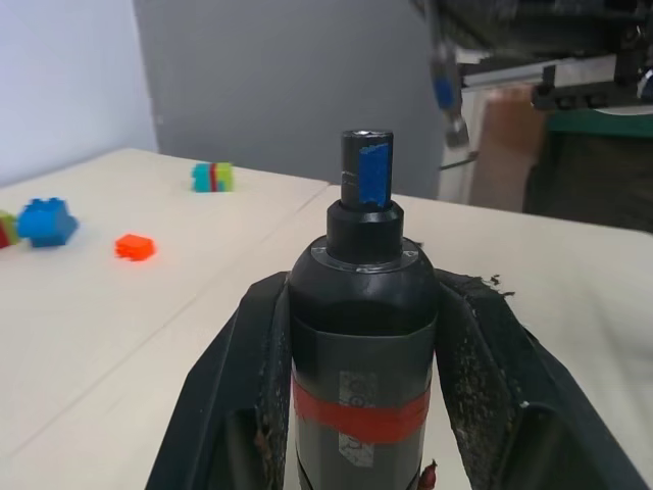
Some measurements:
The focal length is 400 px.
nearer to lens (the spot at column 468, row 349 / the spot at column 202, row 279): the spot at column 468, row 349
the spot at column 211, row 368 depth from viewpoint: 6.6 centimetres
depth at the spot at column 455, row 421: 8.1 centimetres
the spot at column 429, row 314–the spot at column 468, row 349 distance: 1.1 centimetres
sensor-to-spot at column 429, row 314 distance: 8.0 centimetres
